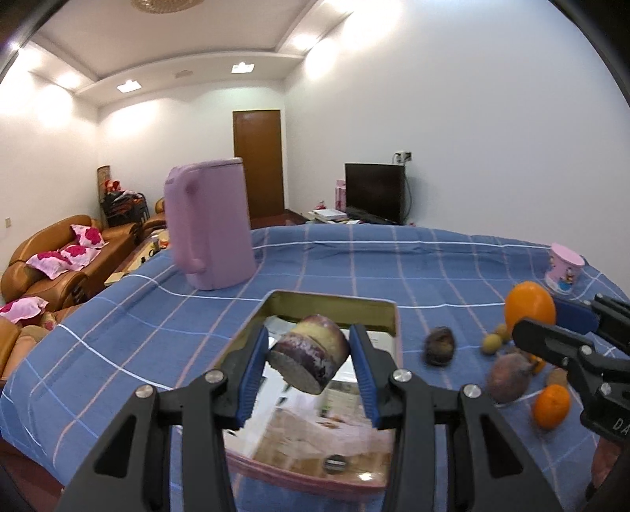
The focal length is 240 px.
the purple sugarcane chunk depth from viewpoint (millimetres): 98
true distance pixel (424,253) to the lilac kettle located at (210,231) (millimetres): 395
pixel (212,112) camera range (millimetres): 3309
pixel (156,227) → pixel (330,146) length (millimetres): 2543
blue checked tablecloth position in the image: (354,260)
